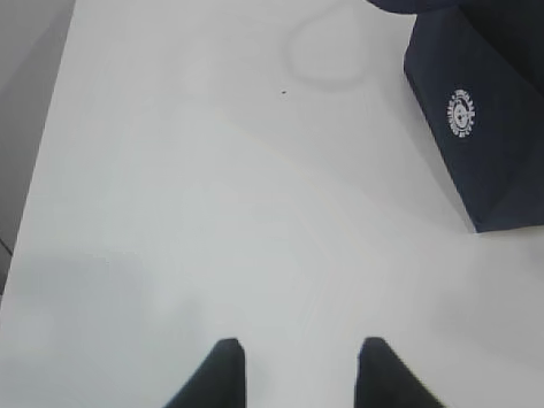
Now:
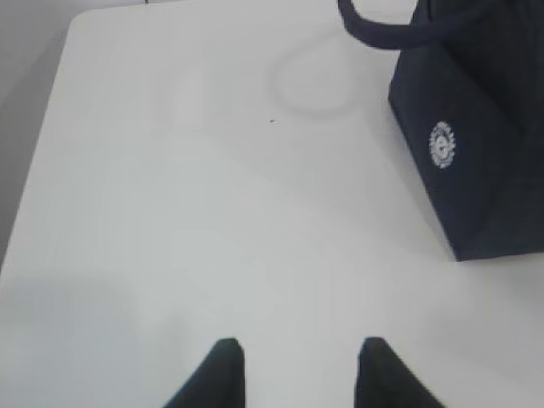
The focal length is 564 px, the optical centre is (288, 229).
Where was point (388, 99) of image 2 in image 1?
[403, 69]
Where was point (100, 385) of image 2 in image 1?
[116, 362]
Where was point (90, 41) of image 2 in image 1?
[97, 15]
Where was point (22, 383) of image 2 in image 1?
[38, 360]
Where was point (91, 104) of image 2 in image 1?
[100, 78]
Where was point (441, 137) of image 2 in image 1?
[459, 105]
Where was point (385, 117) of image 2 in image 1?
[401, 87]
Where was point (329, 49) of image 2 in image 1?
[342, 18]
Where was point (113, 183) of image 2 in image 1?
[123, 159]
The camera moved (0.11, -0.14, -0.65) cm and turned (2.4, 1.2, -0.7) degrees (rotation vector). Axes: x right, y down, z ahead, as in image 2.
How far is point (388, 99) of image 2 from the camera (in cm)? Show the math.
In image 1: (403, 69)
Lens distortion: small
Without the rotation = (403, 69) rotated by (-2.4, -1.2, 0.7) degrees = (391, 96)
Disparity in x = 391 − 388 = 3 px, too small to triangulate
Estimated depth ≈ 45.5 cm
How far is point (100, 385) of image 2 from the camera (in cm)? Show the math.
In image 1: (116, 362)
Lens distortion: small
Without the rotation = (116, 362) rotated by (-2.4, -1.2, 0.7) degrees = (99, 386)
Disparity in x = 99 − 100 = -1 px, too small to triangulate
Estimated depth ≈ 30.4 cm
